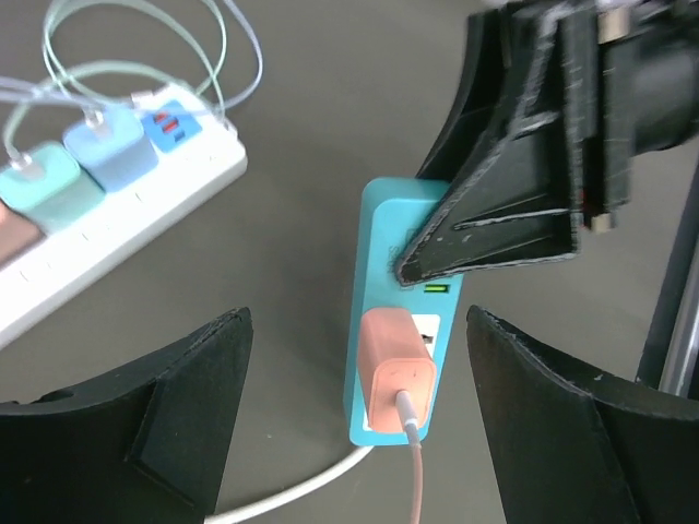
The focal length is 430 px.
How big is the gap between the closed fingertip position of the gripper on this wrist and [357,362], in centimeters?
7.1

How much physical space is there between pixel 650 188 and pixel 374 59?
11.64 inches

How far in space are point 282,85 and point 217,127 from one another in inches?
3.23

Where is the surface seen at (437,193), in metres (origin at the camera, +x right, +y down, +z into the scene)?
(0.038, -0.032, 0.195)

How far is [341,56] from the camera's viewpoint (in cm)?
38.0

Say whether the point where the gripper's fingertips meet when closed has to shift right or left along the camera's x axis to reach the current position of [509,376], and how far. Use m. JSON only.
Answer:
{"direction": "right", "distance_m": 0.038}

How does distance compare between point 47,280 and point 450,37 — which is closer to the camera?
point 47,280

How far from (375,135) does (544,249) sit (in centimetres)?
21.6

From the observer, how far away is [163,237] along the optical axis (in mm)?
313

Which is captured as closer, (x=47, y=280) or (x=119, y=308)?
(x=47, y=280)

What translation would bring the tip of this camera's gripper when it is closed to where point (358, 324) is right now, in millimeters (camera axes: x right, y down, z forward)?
(1, 12, 67)

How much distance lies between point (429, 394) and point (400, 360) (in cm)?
2.3

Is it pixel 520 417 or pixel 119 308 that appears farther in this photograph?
pixel 119 308

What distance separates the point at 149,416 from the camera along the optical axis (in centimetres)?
7.8

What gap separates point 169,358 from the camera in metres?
0.10

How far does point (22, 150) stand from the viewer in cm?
30.8

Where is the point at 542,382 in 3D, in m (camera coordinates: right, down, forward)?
(0.038, 0.025, 0.087)

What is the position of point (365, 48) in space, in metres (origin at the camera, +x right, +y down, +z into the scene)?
(0.009, -0.196, 0.387)

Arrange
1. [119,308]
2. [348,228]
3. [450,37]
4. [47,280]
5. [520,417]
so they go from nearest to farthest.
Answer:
[520,417], [47,280], [119,308], [348,228], [450,37]

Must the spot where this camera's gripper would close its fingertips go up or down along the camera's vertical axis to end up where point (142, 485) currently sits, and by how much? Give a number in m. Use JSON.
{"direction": "down", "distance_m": 0.021}

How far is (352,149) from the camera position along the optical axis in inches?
14.18

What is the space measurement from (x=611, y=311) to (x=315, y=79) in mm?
330

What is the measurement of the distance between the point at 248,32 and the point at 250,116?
0.271 ft

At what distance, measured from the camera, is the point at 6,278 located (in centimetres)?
26.1

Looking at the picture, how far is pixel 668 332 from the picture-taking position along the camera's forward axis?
1.262 feet

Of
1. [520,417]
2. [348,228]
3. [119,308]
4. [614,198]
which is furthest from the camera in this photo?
[348,228]

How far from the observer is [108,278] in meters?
0.30
